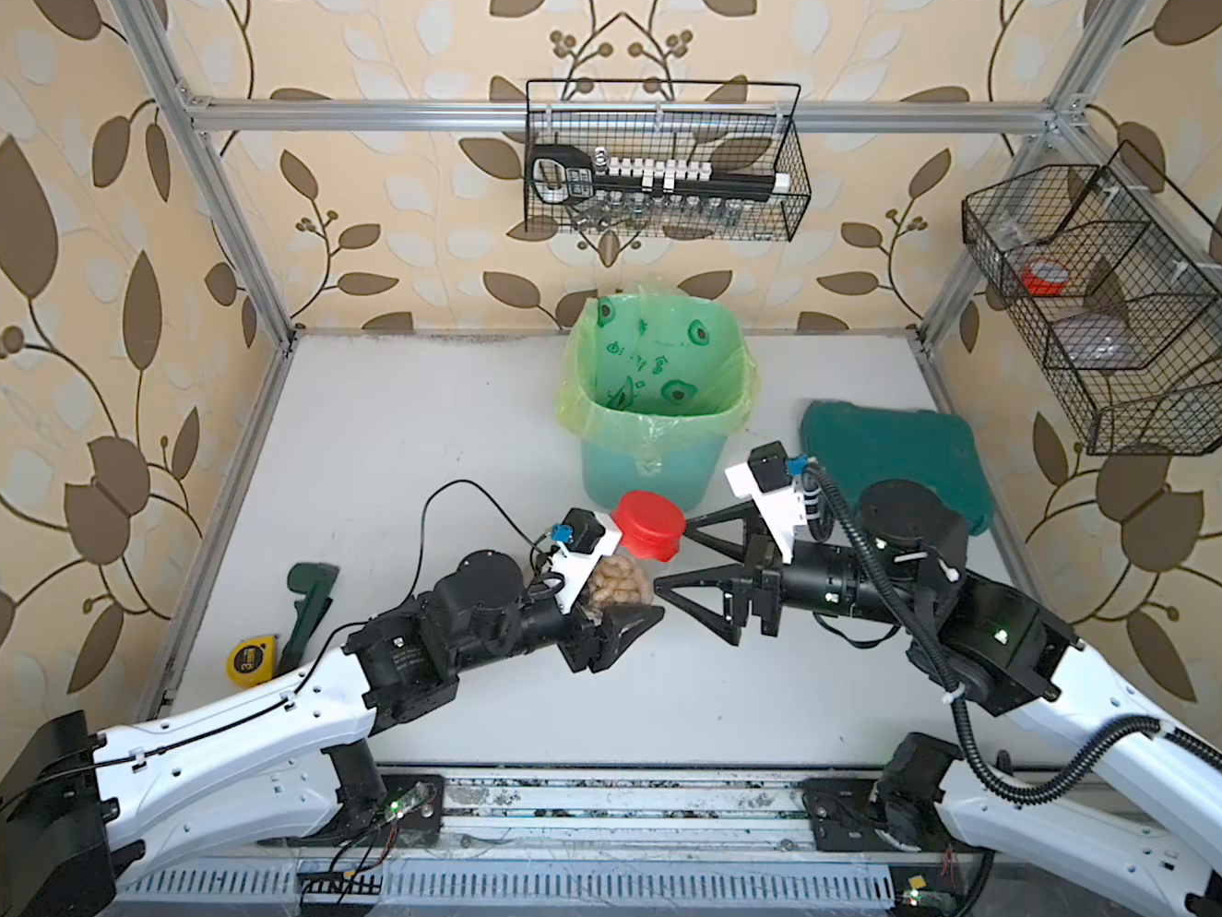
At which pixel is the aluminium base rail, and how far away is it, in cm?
(771, 813), 76.1 cm
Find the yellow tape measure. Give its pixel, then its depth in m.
(251, 660), 0.842 m
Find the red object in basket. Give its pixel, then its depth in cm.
(1040, 278), 81.7 cm
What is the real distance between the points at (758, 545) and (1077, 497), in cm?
64.2
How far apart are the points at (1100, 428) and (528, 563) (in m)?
0.565
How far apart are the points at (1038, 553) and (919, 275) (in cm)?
47.6
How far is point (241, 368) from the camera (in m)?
1.089
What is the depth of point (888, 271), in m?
1.161
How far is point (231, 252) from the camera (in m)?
1.099
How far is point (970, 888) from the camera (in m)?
0.705
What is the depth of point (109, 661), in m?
0.814
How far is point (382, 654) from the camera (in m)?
0.559
